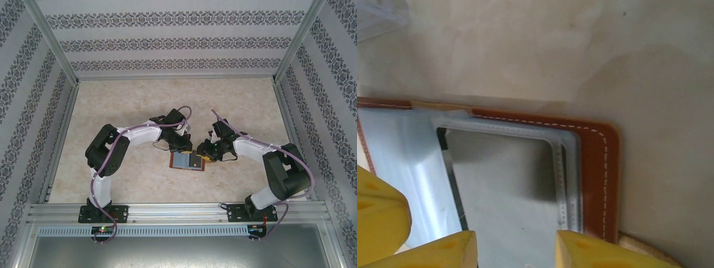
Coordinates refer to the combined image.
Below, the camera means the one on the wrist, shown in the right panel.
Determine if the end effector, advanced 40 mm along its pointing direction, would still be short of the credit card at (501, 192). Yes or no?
No.
